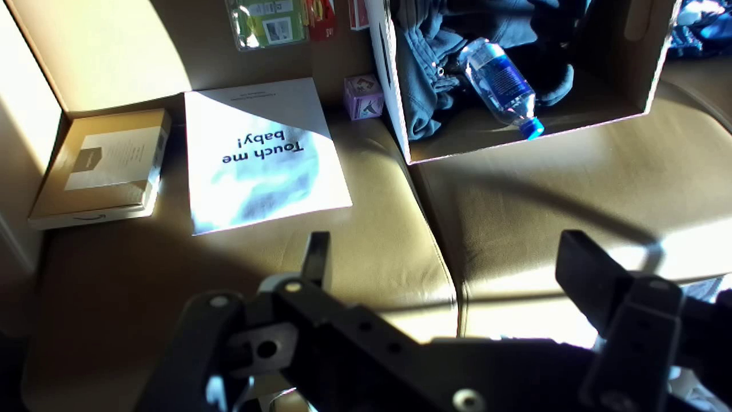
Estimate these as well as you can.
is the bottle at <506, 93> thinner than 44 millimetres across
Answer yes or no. no
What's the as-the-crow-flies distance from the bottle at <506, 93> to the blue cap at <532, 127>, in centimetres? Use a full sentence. distance from the bottle at <506, 93> to the blue cap at <532, 127> is roughly 6.6 centimetres
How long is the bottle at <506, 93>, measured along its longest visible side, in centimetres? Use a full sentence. The physical length of the bottle at <506, 93> comes to roughly 18.5 centimetres.
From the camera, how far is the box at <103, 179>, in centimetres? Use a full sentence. From the viewpoint of this photo, the box at <103, 179> is 65.4 centimetres away.
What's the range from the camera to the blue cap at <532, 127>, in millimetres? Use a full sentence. The range from the camera to the blue cap at <532, 127> is 646 millimetres.
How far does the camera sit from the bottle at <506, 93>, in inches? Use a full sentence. From the viewpoint of this photo, the bottle at <506, 93> is 25.4 inches away.
